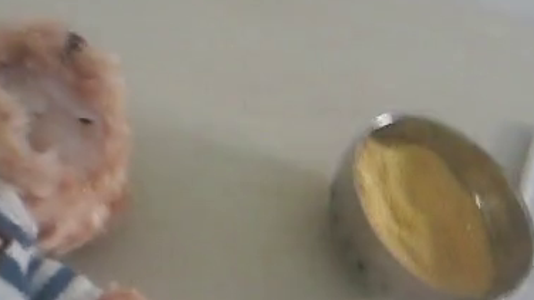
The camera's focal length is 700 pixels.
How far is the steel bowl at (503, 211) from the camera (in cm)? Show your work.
Actual span ≈ 12.3 cm
Opposite edges: (352, 144), (503, 296)
Span in pixels = √((503 - 352)² + (296 - 144)²) = 214 px
Distance = focal length × actual span / span in pixels = 700 × 12.3 / 214 = 40.2 cm
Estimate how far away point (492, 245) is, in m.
0.439
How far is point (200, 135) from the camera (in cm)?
45.3
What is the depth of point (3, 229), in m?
0.277
